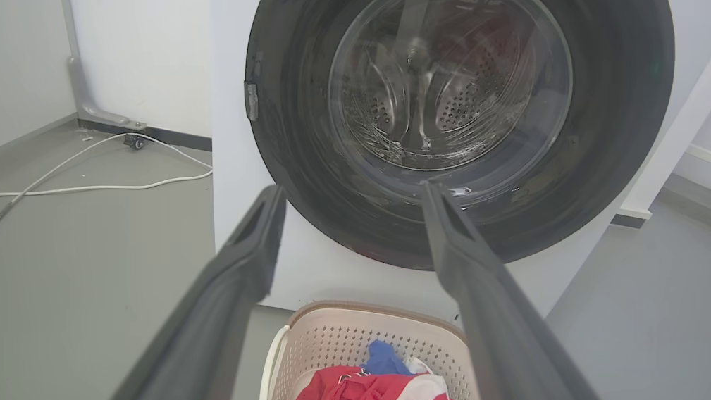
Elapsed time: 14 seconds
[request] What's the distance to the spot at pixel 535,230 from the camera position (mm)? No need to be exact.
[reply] 473 millimetres
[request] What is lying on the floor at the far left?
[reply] A white cable
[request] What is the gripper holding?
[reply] Nothing
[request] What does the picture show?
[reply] A robot gripper's two fingers in front of a white front-loading washing machine, with a basket of clothes on the floor below.
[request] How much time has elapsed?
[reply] 14 seconds have elapsed.
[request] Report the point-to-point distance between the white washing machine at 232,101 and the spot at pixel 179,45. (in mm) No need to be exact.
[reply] 727 millimetres
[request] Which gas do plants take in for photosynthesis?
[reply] Carbon dioxide
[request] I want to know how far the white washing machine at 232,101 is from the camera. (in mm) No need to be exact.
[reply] 460 millimetres
